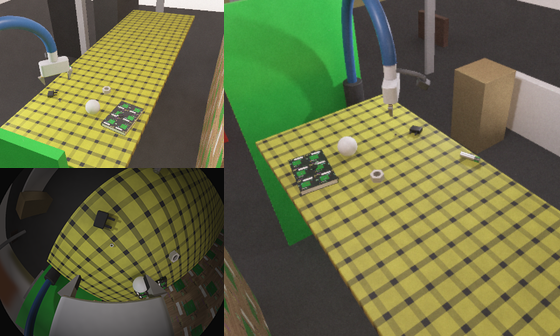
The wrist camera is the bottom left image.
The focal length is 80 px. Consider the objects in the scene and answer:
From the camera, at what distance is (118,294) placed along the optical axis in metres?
0.367

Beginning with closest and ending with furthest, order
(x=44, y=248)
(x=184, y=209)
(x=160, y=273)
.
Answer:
(x=184, y=209) < (x=160, y=273) < (x=44, y=248)

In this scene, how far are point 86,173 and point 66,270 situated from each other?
1220mm

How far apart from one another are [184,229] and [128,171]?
0.841 ft

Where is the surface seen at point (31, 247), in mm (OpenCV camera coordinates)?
(-2326, -126, 1258)

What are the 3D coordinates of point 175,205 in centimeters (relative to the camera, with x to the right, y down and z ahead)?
(19.1, -14.0, 14.0)

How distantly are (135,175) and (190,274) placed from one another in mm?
840

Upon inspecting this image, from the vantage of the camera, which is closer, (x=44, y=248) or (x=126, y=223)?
(x=126, y=223)

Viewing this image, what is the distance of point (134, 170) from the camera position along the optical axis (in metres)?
0.105

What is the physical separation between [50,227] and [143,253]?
1.548 m

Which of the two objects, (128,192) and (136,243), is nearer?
(128,192)

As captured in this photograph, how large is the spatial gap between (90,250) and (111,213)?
126mm

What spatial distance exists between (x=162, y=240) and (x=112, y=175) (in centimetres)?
107.2

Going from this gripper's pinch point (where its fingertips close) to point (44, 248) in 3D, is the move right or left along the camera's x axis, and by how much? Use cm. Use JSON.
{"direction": "left", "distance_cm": 156.5}

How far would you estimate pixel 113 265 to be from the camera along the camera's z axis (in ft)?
0.847

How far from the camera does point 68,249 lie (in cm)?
23.3

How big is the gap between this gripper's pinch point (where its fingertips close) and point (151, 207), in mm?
196

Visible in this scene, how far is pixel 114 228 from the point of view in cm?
19.4

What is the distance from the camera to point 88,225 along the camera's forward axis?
0.191 metres

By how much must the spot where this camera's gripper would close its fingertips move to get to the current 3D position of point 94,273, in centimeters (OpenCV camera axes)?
(-6.9, 4.3, 16.8)

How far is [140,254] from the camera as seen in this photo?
23.3cm

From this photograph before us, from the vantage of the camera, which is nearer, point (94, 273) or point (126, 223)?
point (126, 223)

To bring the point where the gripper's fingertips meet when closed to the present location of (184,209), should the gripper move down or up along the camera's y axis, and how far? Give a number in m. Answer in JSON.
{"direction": "up", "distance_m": 0.182}

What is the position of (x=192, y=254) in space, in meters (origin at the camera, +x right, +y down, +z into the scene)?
(0.408, 0.011, 0.221)

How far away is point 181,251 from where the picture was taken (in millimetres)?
217

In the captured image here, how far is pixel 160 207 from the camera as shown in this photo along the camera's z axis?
0.152 m

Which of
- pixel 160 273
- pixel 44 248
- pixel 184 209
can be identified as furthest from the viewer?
pixel 44 248
